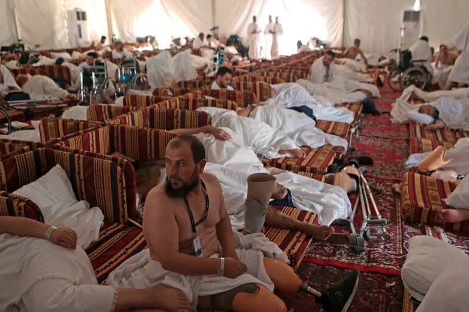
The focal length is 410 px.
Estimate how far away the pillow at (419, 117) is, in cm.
530.1
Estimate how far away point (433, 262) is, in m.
1.836
